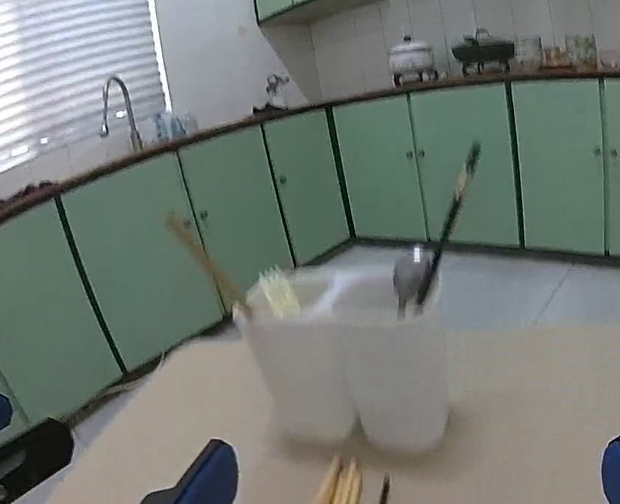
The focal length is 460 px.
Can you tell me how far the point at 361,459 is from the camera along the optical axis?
0.325m

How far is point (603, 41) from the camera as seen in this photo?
1.629m

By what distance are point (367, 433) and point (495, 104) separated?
5.355 ft

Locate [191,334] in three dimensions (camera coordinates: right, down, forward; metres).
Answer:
(-0.482, 0.312, 1.761)

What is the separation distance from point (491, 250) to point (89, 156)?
6.258 ft

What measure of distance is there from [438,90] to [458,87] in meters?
0.097

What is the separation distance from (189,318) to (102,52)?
1.359 m

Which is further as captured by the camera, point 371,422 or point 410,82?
point 410,82

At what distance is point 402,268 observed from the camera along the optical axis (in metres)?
0.337

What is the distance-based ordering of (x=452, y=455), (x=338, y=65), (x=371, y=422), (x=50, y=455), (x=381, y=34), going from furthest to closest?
(x=338, y=65), (x=381, y=34), (x=371, y=422), (x=452, y=455), (x=50, y=455)

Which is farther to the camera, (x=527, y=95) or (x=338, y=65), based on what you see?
(x=338, y=65)

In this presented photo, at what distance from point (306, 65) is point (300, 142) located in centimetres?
96.7

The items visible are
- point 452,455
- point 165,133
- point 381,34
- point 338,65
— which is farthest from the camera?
point 338,65

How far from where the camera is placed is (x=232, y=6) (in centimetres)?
238.0

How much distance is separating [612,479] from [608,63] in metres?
2.060

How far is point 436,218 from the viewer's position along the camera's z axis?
2.039 metres

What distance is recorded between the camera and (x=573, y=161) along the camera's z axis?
1483mm

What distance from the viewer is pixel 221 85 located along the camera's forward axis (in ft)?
7.903

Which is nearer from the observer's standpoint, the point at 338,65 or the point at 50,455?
the point at 50,455

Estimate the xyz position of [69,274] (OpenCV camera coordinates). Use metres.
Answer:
(-0.848, 0.049, 1.428)

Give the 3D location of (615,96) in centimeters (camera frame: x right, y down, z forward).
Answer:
(102.2, -59.3, 127.5)

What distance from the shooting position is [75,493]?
1.194ft

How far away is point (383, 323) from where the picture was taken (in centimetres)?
27.8
